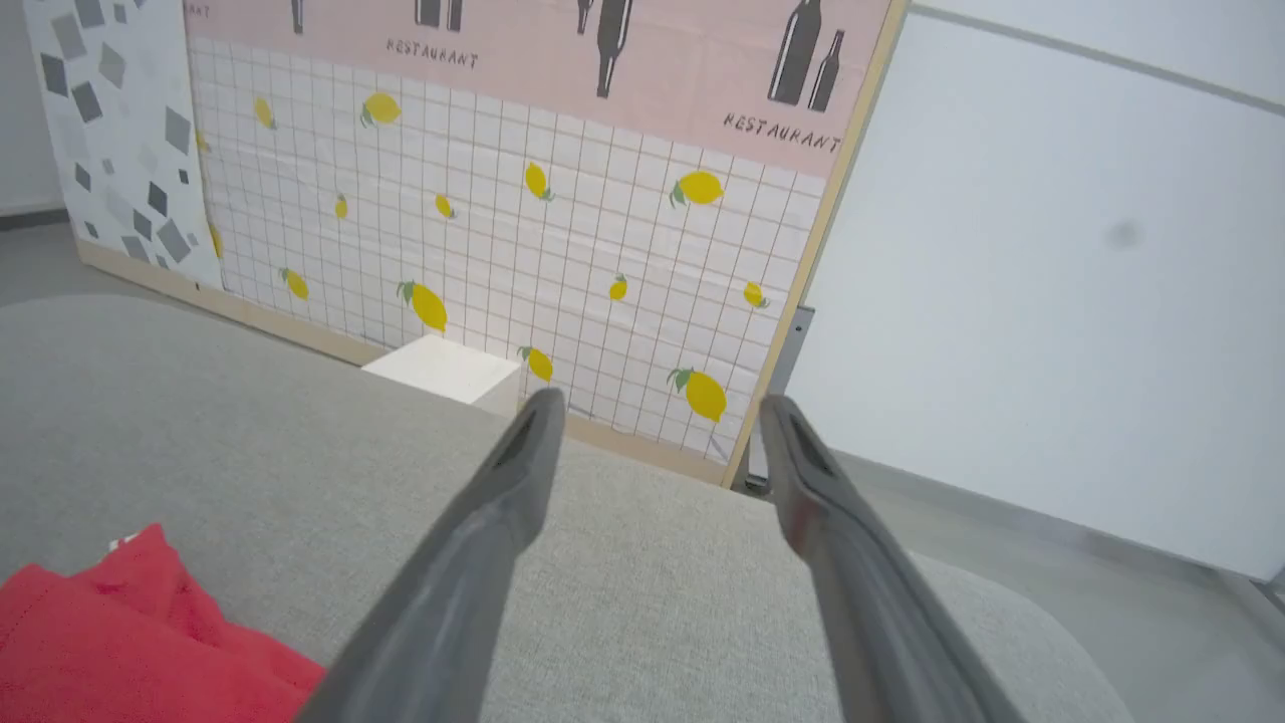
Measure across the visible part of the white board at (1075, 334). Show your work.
Actual size ≈ 80.8 cm
Edges: (1023, 506), (1154, 80)
Size in pixels = √((1154 − 1023)² + (506 − 80)²) = 446 px
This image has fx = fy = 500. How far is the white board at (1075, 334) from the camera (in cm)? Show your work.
Depth = focal length × actual size ÷ size in pixels = 500 × 80.8 ÷ 446 = 90.6 cm
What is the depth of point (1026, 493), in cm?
102.7
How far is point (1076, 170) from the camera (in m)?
0.806
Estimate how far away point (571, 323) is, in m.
0.951
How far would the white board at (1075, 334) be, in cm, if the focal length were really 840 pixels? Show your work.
Depth = focal length × actual size ÷ size in pixels = 840 × 80.8 ÷ 446 = 152.2 cm
